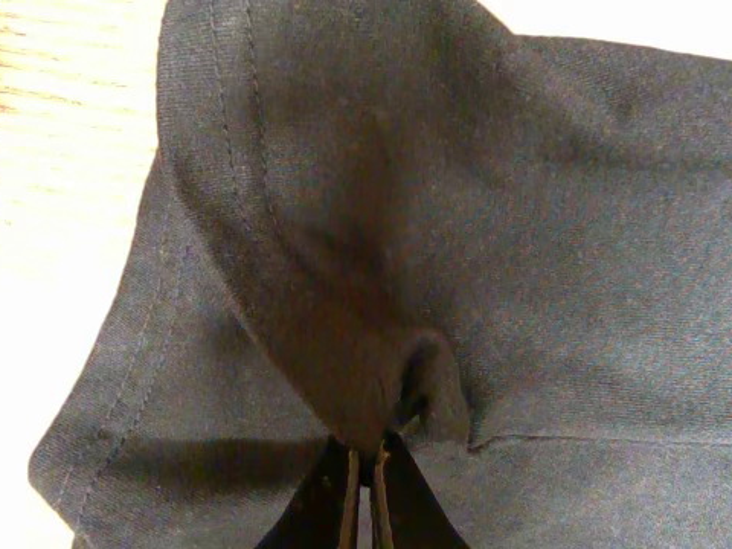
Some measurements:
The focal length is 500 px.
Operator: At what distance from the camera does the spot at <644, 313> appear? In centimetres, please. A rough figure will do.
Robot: 11
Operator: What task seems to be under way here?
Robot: Handling or folding cloth
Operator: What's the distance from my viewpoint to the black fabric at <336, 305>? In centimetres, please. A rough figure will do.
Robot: 12
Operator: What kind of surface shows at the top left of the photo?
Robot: A pale, wood-grained surface
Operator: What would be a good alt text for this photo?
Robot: A dark grey piece of fabric with stitched hems is pinched by a gripper.
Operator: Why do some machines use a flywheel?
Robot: A flywheel stores rotational energy and helps keep the machine's speed steady.
